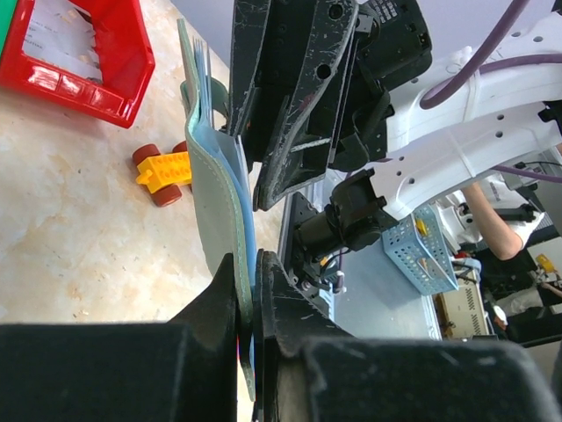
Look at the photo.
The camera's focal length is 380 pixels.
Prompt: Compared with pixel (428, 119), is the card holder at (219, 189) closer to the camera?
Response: Yes.

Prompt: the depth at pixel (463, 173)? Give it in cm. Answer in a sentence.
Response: The camera is separated from pixel (463, 173) by 45.2 cm.

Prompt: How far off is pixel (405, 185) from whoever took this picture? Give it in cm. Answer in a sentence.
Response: Measured from the camera, pixel (405, 185) is 47.4 cm away.

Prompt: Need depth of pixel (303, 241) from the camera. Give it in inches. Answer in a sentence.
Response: Pixel (303, 241) lies at roughly 22.4 in from the camera.

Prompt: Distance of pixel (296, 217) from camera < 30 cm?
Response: No.

